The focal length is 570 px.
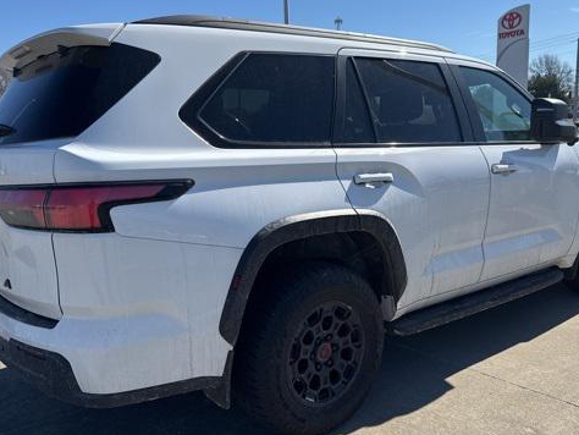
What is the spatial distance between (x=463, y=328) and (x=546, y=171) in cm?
131

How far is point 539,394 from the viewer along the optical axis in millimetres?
3203

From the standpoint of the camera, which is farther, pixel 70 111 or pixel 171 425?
pixel 171 425

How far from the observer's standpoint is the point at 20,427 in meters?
3.03

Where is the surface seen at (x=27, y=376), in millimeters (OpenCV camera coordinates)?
(-1050, 640, 2297)

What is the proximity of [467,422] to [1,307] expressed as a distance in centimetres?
233

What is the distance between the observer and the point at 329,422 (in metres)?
2.81

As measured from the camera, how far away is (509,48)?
35.3 feet

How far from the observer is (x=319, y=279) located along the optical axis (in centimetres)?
264

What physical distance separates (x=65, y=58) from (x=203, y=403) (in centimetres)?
196

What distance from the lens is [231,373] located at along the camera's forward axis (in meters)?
2.54

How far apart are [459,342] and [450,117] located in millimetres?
1616

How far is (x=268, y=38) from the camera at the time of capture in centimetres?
270

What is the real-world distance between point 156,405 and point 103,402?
109 cm

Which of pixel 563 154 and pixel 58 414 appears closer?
pixel 58 414

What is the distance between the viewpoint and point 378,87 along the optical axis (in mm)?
3104

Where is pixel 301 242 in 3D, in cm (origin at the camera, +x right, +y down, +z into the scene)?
(6, 12, 275)

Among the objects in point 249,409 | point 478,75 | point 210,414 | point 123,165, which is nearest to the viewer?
point 123,165

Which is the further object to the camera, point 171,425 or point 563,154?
point 563,154

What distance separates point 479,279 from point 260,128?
1.84 metres

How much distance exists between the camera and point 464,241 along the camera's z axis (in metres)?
3.36

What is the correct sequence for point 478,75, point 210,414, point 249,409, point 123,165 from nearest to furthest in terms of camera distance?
1. point 123,165
2. point 249,409
3. point 210,414
4. point 478,75

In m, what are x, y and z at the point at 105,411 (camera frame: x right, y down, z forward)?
(-1.02, 1.07, 3.16)
